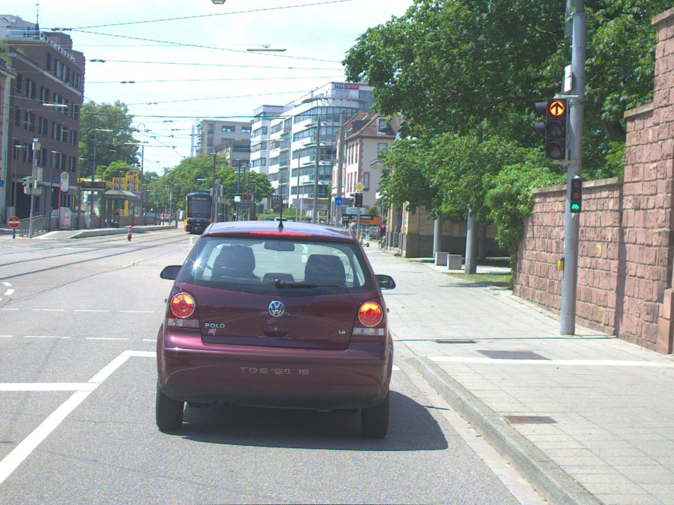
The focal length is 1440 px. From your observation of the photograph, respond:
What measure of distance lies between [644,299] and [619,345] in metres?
0.85

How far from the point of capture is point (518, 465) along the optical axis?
30.1 ft

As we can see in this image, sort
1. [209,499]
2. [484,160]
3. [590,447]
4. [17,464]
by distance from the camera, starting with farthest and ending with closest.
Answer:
[484,160], [590,447], [17,464], [209,499]

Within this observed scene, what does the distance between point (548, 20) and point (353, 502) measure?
891 inches

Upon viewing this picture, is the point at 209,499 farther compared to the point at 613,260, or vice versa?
the point at 613,260

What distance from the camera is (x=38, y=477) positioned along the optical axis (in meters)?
8.16

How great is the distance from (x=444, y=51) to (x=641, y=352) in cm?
1438

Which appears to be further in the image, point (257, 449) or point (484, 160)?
point (484, 160)

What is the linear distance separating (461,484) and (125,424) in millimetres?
2755

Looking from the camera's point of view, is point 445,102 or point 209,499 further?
point 445,102

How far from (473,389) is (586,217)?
24.2ft

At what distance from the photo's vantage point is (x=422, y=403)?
12182mm

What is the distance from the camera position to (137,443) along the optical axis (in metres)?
9.28

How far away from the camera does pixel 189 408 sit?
9775 mm

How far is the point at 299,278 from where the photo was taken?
9.85 metres

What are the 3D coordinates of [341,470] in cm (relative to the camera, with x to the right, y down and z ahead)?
(3, 133, 885)

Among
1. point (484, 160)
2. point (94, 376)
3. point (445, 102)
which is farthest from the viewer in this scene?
point (484, 160)

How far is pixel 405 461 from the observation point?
906 cm

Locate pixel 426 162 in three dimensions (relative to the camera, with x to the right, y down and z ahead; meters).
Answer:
(3.49, -3.47, 56.09)

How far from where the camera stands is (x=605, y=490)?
7.68 m

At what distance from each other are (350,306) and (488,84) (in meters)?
25.0

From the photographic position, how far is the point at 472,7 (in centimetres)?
2802

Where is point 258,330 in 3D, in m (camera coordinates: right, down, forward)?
(-0.52, 0.51, 9.48)
